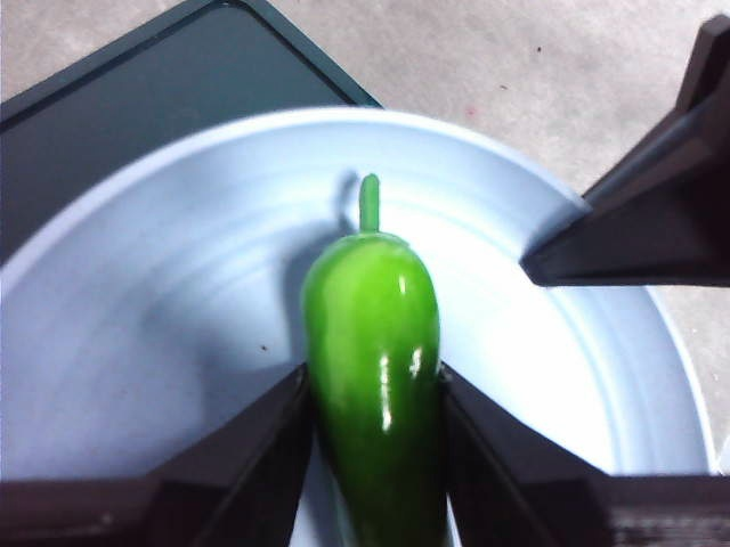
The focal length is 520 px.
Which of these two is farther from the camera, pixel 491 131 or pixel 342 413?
pixel 491 131

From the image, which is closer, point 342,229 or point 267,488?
point 267,488

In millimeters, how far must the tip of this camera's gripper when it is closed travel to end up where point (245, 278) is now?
46

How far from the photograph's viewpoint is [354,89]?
0.331 metres

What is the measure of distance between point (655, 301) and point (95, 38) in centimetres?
32.7

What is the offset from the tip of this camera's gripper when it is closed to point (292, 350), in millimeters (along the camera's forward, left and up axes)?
(15, 23, 5)

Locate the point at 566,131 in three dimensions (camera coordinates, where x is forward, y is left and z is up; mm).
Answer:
(371, -137, 102)

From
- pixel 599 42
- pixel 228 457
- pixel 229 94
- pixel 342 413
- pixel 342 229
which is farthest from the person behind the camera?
pixel 599 42

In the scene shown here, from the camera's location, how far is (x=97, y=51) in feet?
0.988

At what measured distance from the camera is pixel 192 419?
0.458ft

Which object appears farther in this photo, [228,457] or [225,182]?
[225,182]

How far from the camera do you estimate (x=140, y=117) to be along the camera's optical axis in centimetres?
29.5

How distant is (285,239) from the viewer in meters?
0.149

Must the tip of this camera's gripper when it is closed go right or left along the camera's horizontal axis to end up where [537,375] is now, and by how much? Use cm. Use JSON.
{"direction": "right", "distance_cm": 5.1}

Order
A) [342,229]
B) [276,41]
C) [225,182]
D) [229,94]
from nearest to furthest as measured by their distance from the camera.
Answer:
[225,182]
[342,229]
[229,94]
[276,41]

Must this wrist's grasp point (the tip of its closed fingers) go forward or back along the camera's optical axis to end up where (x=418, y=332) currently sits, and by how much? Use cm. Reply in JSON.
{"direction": "back", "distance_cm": 2.2}

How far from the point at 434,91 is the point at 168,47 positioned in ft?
0.559

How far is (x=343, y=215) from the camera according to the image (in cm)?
15.2

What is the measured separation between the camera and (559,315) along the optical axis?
0.541 feet

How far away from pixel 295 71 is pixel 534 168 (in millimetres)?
228

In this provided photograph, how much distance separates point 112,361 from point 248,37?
0.864ft

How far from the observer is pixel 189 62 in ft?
1.031

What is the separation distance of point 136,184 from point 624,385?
0.148 meters

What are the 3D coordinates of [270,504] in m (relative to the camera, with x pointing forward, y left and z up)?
(0.095, 0.019, -0.042)

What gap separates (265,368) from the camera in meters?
0.146

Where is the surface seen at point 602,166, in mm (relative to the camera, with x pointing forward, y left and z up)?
(368, -162, 76)

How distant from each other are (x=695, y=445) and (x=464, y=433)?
8.8cm
